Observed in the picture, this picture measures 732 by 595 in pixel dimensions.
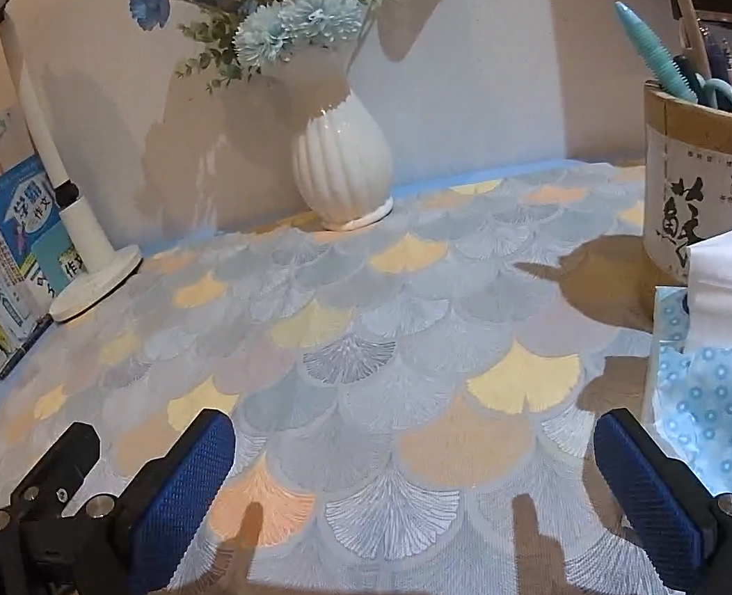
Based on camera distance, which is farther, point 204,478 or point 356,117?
point 356,117

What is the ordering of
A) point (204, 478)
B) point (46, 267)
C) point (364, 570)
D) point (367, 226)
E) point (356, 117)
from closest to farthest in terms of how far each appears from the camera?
point (204, 478)
point (364, 570)
point (356, 117)
point (367, 226)
point (46, 267)

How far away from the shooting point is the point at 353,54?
38.2 cm

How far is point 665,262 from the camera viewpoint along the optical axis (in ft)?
0.560

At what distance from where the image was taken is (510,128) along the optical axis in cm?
40.3

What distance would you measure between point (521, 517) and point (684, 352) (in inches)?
3.39

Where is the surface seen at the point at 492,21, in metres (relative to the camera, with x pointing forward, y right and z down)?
(0.341, 0.117, -0.269)

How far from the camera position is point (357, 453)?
7.55 inches

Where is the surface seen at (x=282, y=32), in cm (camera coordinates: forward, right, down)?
(27.7, -6.9, -19.9)

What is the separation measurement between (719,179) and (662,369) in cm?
8.5

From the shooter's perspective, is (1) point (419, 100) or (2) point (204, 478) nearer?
(2) point (204, 478)

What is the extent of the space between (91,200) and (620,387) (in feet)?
2.148

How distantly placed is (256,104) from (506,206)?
0.947 ft

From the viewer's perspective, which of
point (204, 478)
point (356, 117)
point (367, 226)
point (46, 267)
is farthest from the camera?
point (46, 267)

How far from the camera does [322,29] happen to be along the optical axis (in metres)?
0.273

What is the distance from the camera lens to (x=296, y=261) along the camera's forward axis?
0.356 metres

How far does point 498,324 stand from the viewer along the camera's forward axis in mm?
232

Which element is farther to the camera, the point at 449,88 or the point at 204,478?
the point at 449,88

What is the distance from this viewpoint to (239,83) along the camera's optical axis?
413mm

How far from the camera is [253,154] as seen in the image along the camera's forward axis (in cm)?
46.2

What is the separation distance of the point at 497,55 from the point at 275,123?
0.246 m

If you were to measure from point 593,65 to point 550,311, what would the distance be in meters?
0.299

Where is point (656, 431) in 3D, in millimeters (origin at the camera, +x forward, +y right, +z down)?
(109, 91, 44)
